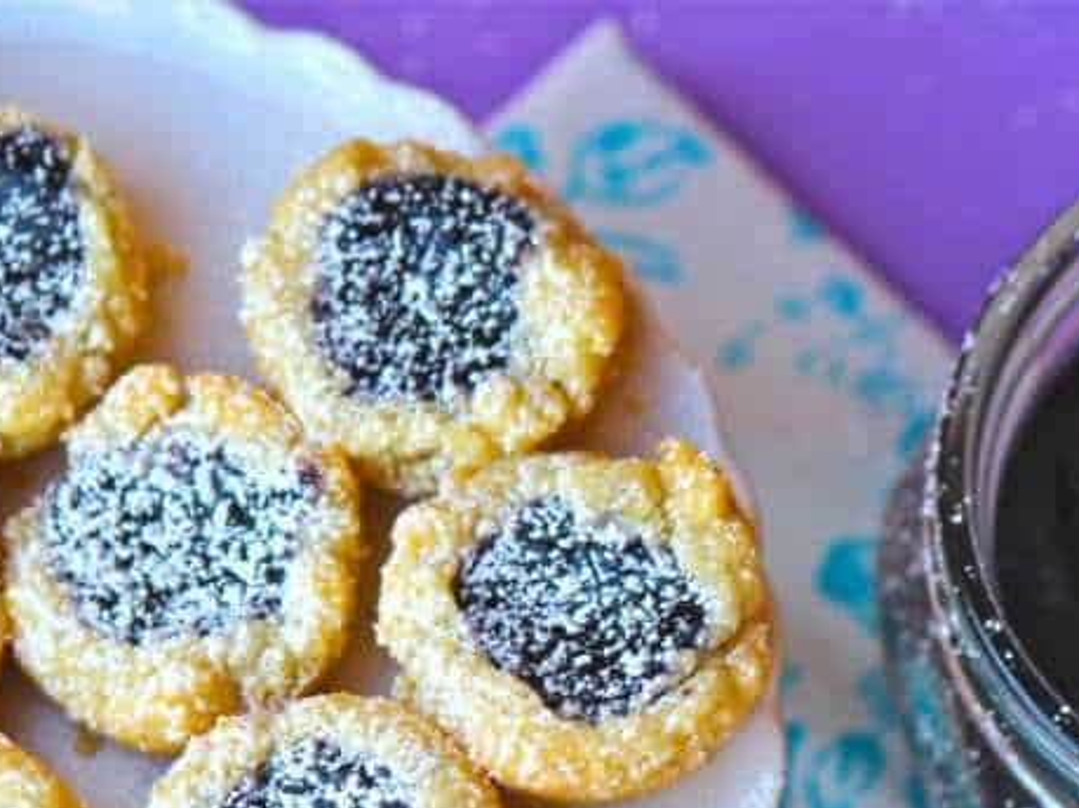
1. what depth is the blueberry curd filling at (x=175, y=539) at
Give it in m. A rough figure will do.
0.45 m.
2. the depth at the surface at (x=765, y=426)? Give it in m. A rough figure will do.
0.54 m.
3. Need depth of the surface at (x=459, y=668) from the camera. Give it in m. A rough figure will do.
0.43 m.
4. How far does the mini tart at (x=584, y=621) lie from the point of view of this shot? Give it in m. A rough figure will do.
0.44 m.
